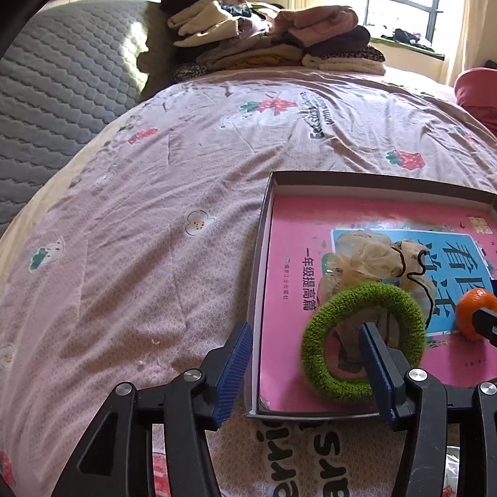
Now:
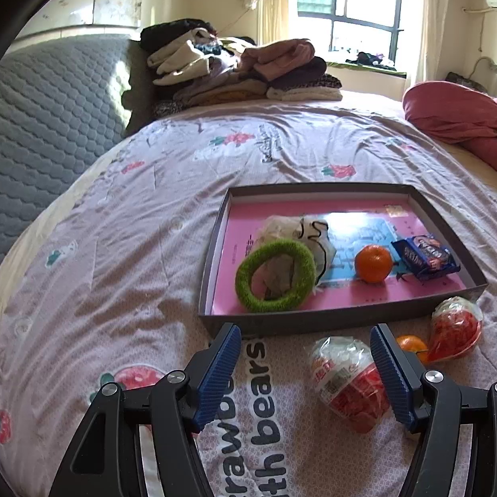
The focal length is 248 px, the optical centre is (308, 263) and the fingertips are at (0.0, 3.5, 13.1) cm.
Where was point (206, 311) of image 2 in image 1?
[253, 399]
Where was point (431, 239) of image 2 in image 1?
out of view
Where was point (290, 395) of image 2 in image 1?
out of view
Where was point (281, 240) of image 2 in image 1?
[374, 283]
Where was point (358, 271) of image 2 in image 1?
[458, 322]
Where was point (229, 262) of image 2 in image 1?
[279, 295]
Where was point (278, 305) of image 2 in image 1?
[365, 390]
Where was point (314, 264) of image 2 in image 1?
[424, 327]
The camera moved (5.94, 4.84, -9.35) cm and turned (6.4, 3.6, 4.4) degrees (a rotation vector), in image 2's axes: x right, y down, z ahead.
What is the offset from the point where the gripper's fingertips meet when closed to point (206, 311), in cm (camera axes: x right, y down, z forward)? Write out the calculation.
Match in image 1: (253, 399)
Lens distortion: significant, but it mostly cancels in the depth
With the camera's turn undone = (253, 399) rotated by (-6.4, -3.6, -4.4) degrees = (244, 445)
Shift in y = 445 − 311 = 134 px
Pixels from centre = 445 − 263 = 182 px
Depth = (focal length × move down − pixels from centre × move ahead) ÷ shift = (248 × 4.84 − 182 × (-9.35)) ÷ 134 = (1200.32 − (-1701.7)) ÷ 134 = 2902.02 ÷ 134 = 21.7 cm
Right of the camera ≈ -9.6 cm
Down from the camera ≈ 4.6 cm
Offset = (right, down, depth) − fingertips = (-9.6, 4.6, 21.7) − (0.0, 3.5, 13.1) = (-9.6, 1.1, 8.6) cm
If I closed now, would that point be between the fingertips? no
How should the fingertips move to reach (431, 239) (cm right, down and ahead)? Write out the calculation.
Match in image 1: out of view, so can't triangulate
Depth ≈ 27.8 cm
Right of the camera ≈ 15.2 cm
Down from the camera ≈ -2.9 cm
Offset = (right, down, depth) − fingertips = (15.2, -2.9, 27.8) − (0.0, 3.5, 13.1) = (15.2, -6.4, 14.7) cm
If I closed now, would that point be between the fingertips? no
